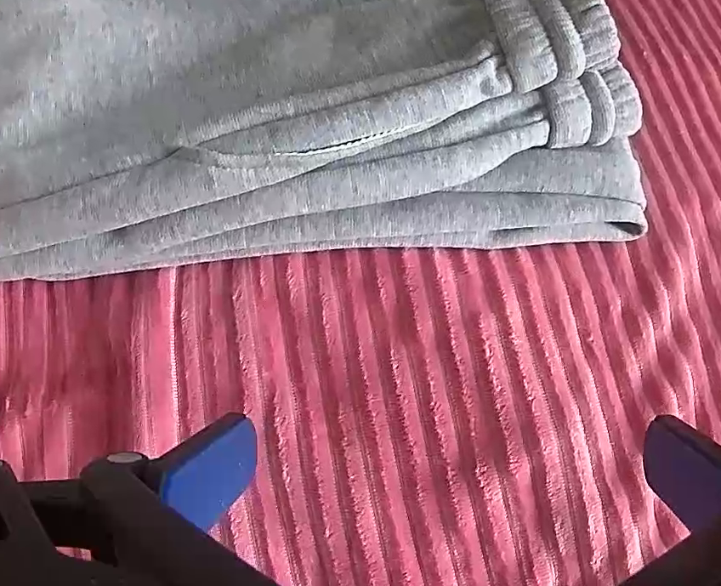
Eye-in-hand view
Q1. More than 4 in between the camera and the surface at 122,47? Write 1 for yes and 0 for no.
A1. 1

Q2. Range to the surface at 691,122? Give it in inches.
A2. Roughly 11.9 in.

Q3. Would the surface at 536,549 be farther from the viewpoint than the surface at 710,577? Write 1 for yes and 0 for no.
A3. 1

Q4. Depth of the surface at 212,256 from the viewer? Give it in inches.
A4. Roughly 10.2 in.

